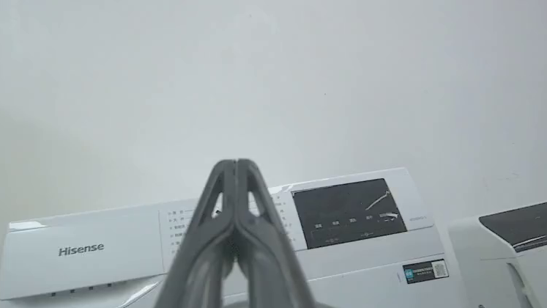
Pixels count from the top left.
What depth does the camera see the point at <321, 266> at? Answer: 50.3 centimeters
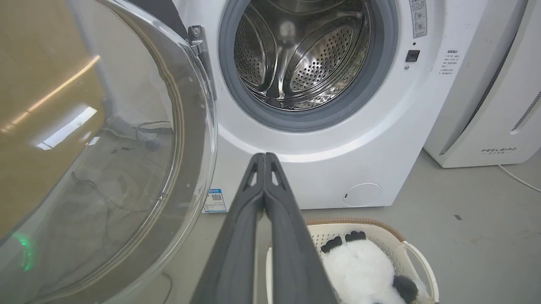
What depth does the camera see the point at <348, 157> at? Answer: 52.0 centimeters
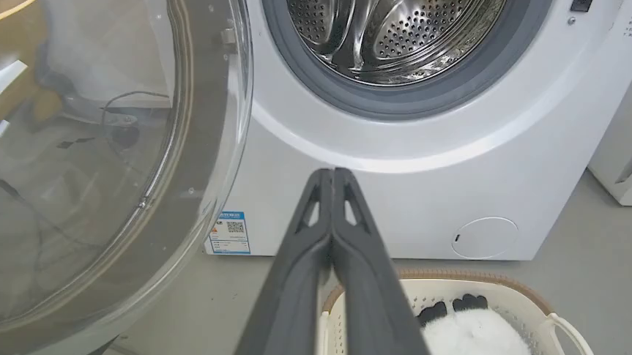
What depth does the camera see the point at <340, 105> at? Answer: 48.8 centimeters
